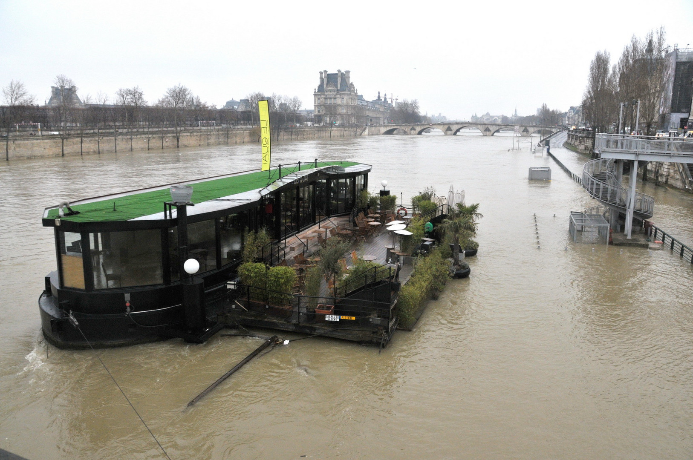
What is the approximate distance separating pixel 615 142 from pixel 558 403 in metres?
16.9

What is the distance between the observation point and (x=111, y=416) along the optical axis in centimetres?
938

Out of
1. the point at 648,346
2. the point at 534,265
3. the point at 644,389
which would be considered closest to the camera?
the point at 644,389

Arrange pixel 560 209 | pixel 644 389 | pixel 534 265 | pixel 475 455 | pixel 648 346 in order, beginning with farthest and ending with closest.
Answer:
1. pixel 560 209
2. pixel 534 265
3. pixel 648 346
4. pixel 644 389
5. pixel 475 455

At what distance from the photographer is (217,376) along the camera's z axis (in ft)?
34.9

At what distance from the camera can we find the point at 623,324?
1412 cm

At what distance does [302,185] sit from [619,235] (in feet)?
48.1

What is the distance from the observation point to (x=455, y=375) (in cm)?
1123

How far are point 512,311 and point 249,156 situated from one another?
5826cm

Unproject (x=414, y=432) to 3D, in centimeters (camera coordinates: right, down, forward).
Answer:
(117, 352, 927)

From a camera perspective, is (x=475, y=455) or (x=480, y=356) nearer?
(x=475, y=455)

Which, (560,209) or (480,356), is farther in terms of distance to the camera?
(560,209)

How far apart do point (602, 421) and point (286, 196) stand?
10.5 m

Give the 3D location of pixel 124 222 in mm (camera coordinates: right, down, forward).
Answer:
(-4526, -143, 10852)

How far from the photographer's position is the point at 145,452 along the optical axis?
8469 mm

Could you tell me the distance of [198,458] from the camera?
27.5 ft

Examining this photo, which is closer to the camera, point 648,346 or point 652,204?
point 648,346

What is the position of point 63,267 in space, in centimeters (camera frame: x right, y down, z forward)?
(-589, 78, 1108)

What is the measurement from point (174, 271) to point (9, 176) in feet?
135

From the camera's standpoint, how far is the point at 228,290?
12.4 metres

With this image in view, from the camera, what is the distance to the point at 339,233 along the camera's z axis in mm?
18672

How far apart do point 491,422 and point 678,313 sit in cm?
850

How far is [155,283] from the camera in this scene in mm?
11406
